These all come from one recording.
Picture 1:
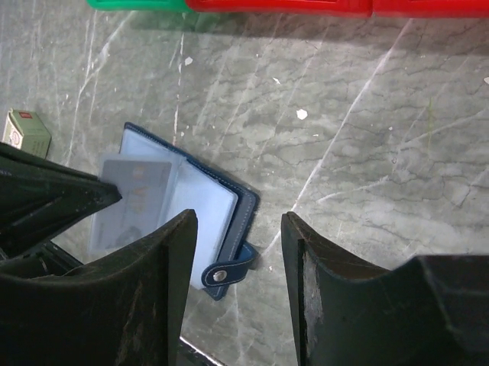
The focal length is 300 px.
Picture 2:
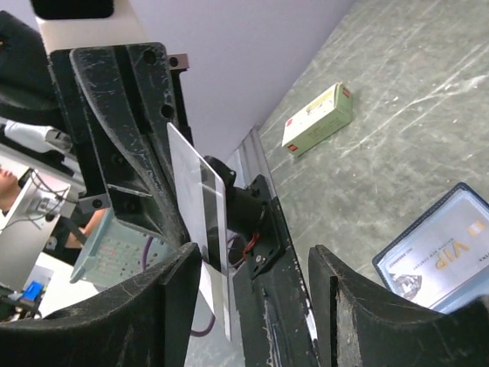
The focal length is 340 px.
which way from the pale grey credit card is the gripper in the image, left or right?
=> left
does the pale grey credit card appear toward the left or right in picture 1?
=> left
